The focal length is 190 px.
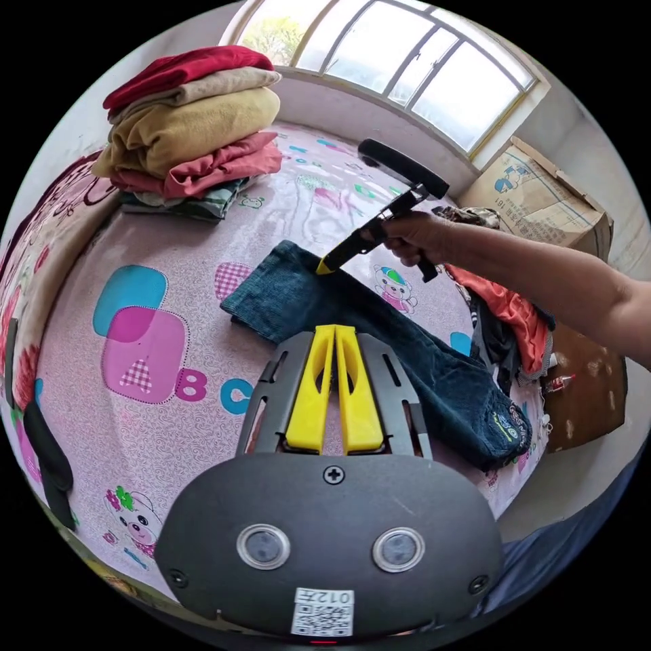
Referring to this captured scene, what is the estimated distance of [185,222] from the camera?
13.59 inches

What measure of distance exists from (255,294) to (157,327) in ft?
0.607

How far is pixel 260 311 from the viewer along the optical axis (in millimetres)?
301

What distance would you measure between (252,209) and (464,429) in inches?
29.17

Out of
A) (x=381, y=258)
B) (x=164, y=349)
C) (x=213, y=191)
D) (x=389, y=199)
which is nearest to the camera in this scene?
(x=164, y=349)

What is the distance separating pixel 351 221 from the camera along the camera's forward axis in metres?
0.559

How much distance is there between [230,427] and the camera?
0.768ft

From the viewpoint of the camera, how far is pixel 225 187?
1.078 feet

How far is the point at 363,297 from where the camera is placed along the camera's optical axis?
1.276ft

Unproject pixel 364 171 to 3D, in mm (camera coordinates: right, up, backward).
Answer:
(220, 948, -896)

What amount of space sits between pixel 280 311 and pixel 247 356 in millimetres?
92

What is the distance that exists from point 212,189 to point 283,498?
1.699ft

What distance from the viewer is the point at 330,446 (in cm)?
27.1

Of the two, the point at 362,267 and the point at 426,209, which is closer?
the point at 362,267

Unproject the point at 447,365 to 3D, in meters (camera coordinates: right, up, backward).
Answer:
(0.299, -0.087, -0.417)

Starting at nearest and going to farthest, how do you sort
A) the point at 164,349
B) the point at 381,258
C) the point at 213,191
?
1. the point at 164,349
2. the point at 213,191
3. the point at 381,258

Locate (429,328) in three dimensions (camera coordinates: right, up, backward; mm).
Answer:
(278, 6, -478)

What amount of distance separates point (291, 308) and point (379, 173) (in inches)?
49.98

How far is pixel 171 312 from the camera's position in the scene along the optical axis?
0.873 ft

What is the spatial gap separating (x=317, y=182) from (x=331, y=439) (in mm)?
830

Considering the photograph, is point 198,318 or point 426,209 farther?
point 426,209

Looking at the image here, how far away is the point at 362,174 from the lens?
2.798 ft

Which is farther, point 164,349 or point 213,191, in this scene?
point 213,191
